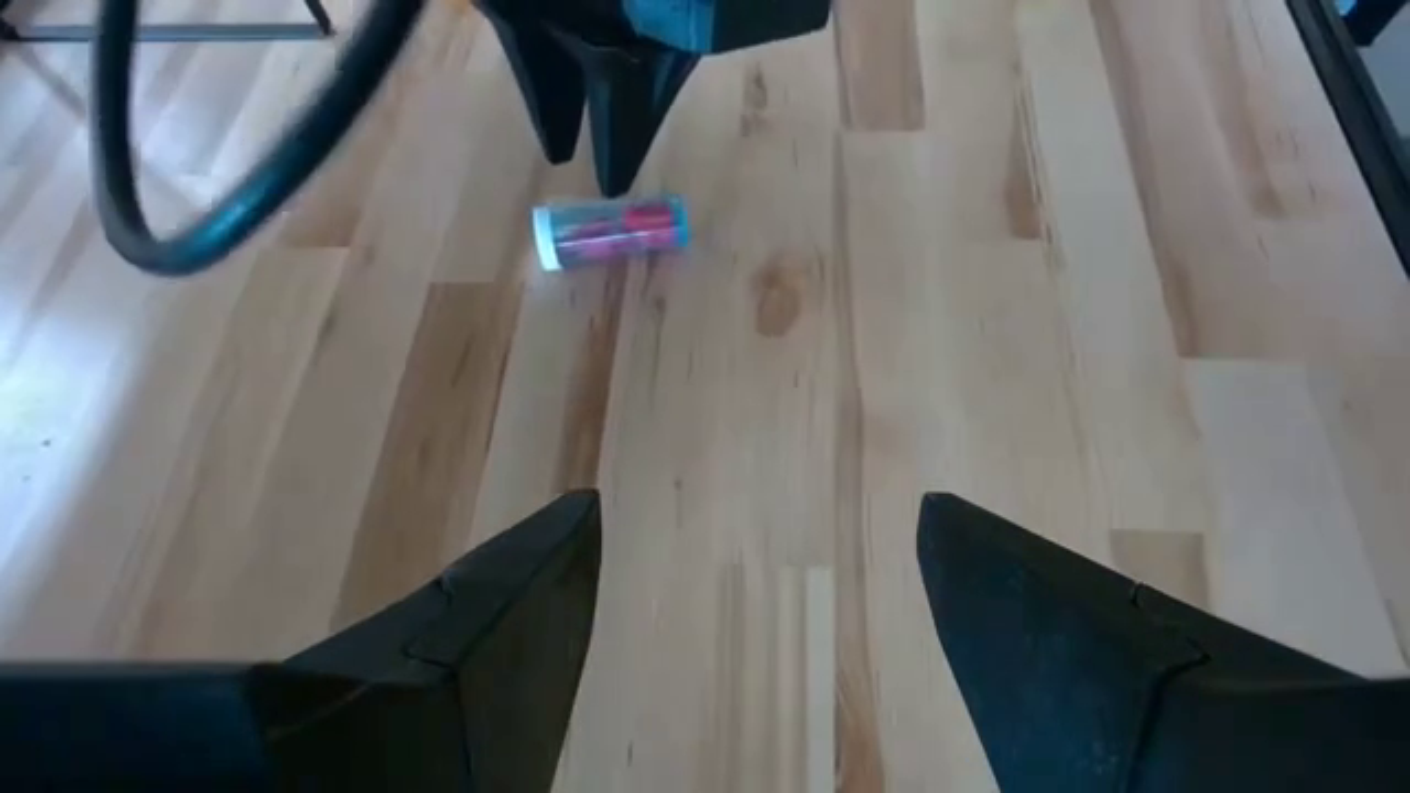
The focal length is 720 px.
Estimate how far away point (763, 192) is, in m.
0.33
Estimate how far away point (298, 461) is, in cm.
28.4
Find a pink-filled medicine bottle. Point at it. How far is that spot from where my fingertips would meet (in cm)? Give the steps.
Where the fingertips would meet: pixel (775, 527), depth ≈ 11.0 cm
Pink-filled medicine bottle: pixel (589, 232), depth ≈ 30.3 cm
Forward = object depth - fingertip depth = 30.3 - 11.0 = 19.3 cm
Right of the fingertips ≈ -6.1 cm
Down from the fingertips ≈ -9.1 cm
Distance = √(forward² + right² + down²) = √(19.3² + (-6.1)² + (-9.1)²) = 22.2 cm
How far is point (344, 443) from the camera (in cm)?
28.6
